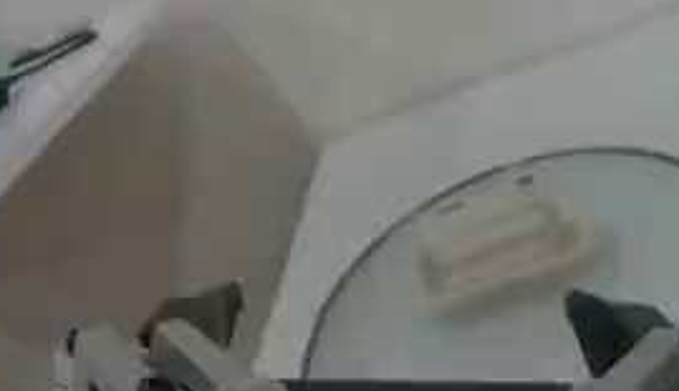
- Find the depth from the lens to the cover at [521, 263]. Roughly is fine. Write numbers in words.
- forty-nine centimetres
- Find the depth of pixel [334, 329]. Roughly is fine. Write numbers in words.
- fifty-eight centimetres
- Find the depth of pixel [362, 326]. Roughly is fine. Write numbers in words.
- fifty-seven centimetres
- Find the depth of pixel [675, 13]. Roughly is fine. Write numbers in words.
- seventy centimetres
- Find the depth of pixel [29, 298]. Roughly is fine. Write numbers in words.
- one hundred seven centimetres
